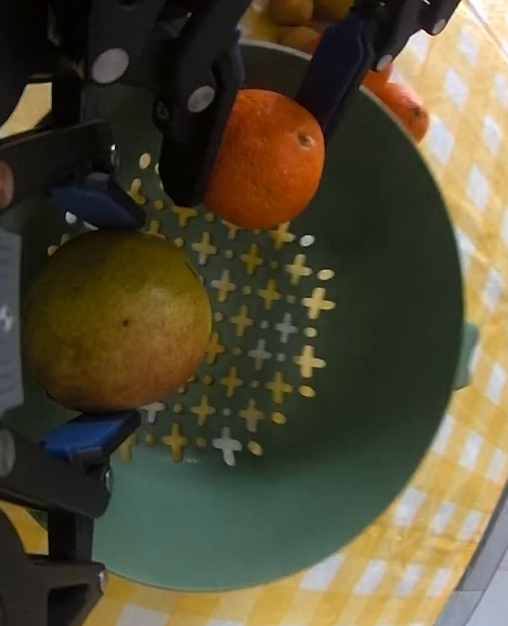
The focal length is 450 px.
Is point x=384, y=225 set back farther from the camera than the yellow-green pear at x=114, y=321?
Yes
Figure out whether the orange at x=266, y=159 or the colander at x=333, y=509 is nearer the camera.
The orange
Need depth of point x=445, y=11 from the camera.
11.6 cm
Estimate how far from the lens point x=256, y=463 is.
22.4 cm
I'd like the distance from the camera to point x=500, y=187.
34.9 cm
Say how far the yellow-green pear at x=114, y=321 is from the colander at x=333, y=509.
13.3 cm
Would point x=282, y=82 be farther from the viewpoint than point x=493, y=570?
No
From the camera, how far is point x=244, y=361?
23.7 cm
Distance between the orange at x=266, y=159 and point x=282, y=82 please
5.5 cm
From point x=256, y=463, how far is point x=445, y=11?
21.4 cm
